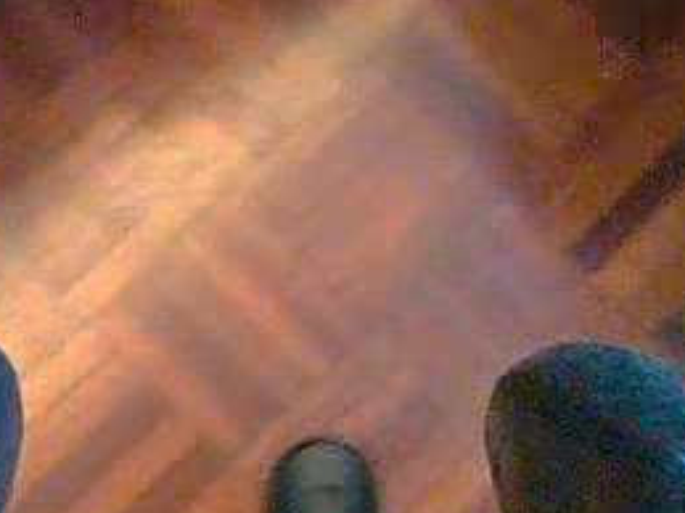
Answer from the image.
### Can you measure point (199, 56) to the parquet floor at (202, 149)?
0.065 m

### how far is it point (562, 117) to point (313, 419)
0.258 m

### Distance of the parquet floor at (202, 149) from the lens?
0.696 m

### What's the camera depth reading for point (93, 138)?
0.691 m

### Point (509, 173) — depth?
0.720 m

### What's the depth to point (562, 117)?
0.736 m

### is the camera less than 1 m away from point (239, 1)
Yes

